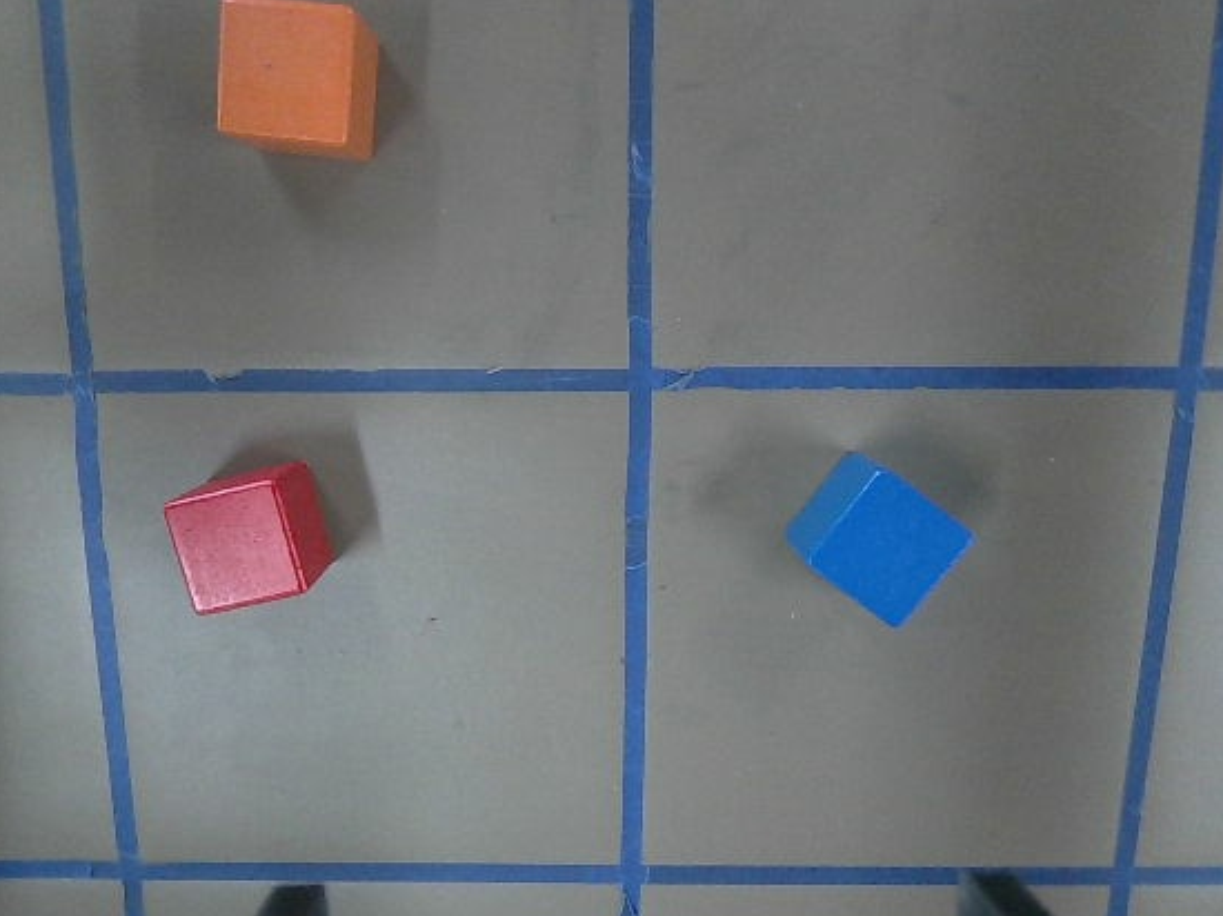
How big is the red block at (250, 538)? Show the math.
Actual size ~ 6.3 cm
Edge pixels: (179, 556), (324, 521)
Size in the image = sqrt((324 - 179)**2 + (556 - 521)**2) = 149 px
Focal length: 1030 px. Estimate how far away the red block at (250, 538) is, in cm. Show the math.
Distance = focal length * actual size / size in the image = 1030 * 6.3 / 149 = 43.6 cm
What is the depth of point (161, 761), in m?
0.497
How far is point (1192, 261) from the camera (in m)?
0.436
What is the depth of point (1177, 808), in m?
0.491
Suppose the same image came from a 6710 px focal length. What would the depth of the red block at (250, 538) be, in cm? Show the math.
Distance = focal length * actual size / size in the image = 6710 * 6.3 / 149 = 283.7 cm
